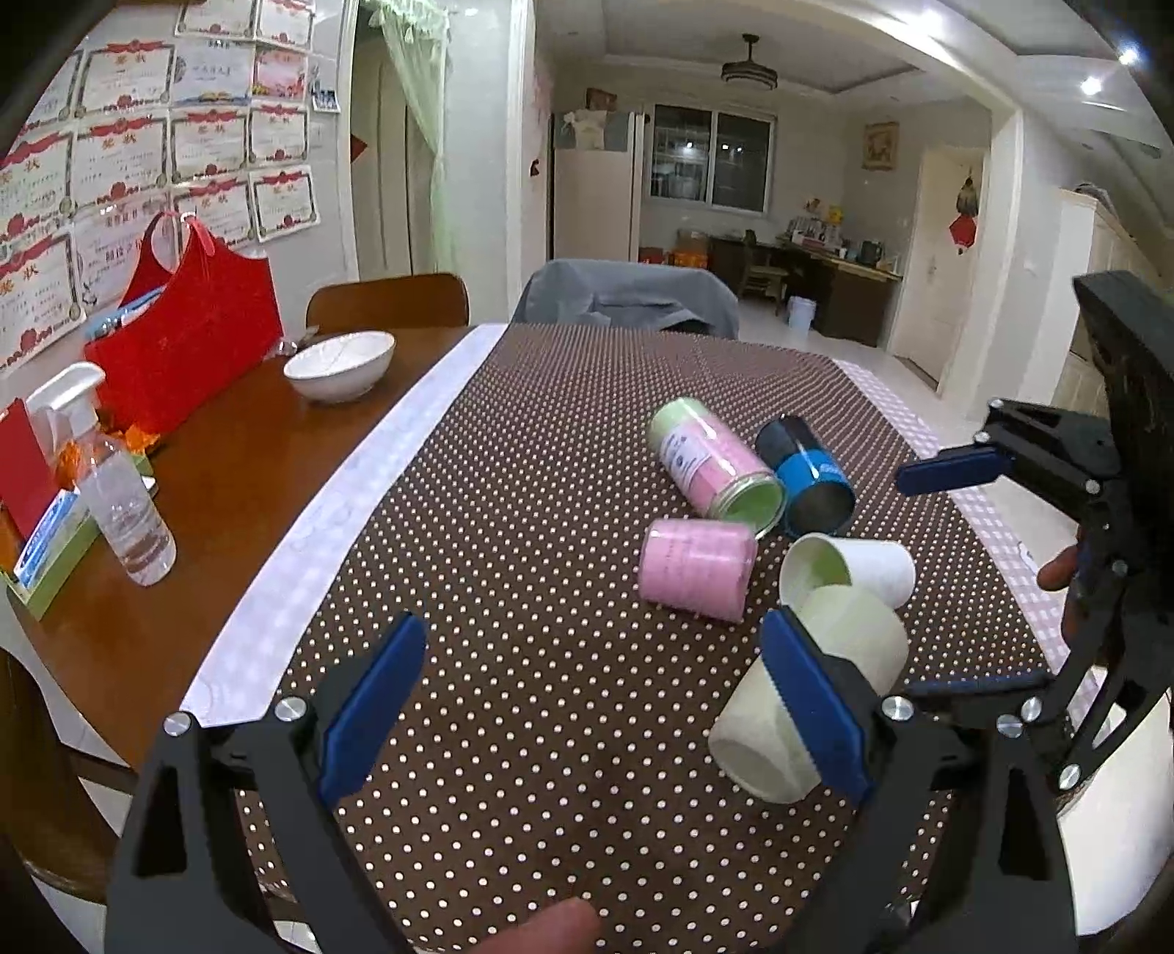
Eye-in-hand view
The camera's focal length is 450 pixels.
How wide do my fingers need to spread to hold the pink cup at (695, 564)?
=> 67 mm
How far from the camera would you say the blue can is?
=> 327 mm
